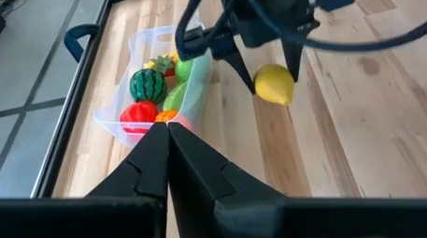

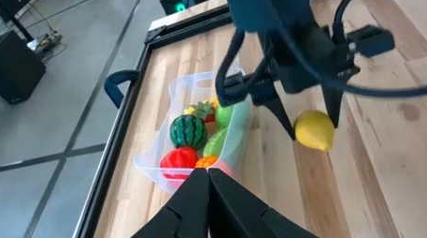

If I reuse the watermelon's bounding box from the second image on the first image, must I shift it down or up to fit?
up
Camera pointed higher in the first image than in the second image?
no
